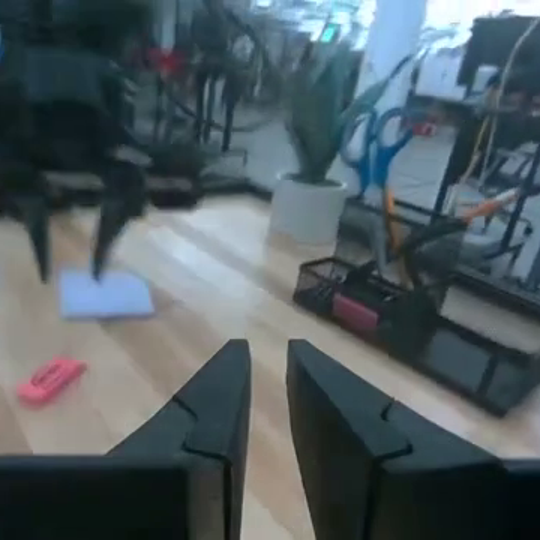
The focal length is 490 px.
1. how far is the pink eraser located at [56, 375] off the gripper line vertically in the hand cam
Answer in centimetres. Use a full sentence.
In the gripper's frame, the pink eraser located at [56, 375] sits relative to its pointing line, up or down, at 11.7cm down.
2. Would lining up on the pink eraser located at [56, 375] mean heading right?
No
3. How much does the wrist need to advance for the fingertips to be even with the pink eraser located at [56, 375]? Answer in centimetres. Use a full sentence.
The forward distance from the fingertips along the gripper's axis to the pink eraser located at [56, 375] is 17.4cm.
